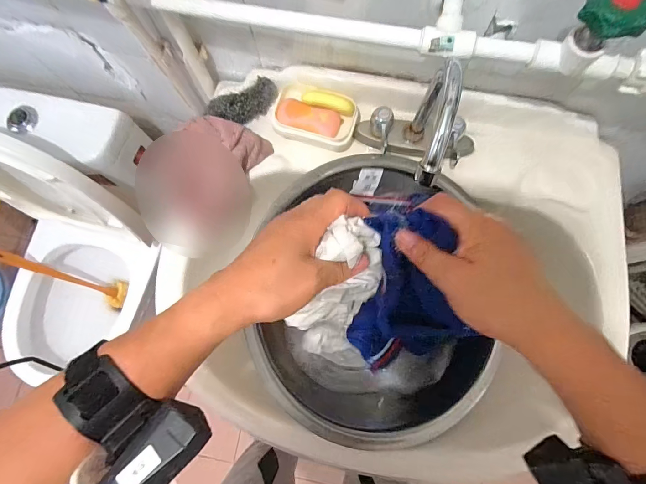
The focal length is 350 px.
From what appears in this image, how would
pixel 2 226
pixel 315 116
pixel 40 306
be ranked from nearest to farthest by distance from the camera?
pixel 315 116
pixel 40 306
pixel 2 226

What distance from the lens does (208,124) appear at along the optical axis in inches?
20.08

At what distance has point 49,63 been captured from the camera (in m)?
0.703

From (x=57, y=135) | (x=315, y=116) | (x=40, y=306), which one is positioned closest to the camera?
(x=315, y=116)

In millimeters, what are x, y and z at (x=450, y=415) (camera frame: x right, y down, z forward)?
(176, 241, 483)

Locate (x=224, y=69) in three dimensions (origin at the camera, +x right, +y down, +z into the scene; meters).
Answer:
(-0.169, -0.295, 0.597)

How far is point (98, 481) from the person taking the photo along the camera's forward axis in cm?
20.7

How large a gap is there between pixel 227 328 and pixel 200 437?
0.222 feet

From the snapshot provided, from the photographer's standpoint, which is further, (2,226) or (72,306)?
(2,226)

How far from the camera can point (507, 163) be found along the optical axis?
1.745 ft

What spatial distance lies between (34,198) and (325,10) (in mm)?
897

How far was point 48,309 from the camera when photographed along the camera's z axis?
1.006 meters

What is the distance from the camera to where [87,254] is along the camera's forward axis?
1.077 metres

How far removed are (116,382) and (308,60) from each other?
0.484 metres

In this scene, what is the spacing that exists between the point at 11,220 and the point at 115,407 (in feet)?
5.722

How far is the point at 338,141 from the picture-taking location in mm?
517

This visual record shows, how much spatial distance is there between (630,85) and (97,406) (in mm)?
541

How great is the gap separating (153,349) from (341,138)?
39.3 centimetres

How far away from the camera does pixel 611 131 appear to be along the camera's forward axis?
0.553 metres

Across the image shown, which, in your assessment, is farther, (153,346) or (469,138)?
(469,138)

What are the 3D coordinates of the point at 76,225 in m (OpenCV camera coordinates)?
(-0.736, -0.050, 1.041)

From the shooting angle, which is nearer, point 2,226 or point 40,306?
point 40,306

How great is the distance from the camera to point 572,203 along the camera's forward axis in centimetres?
51.1
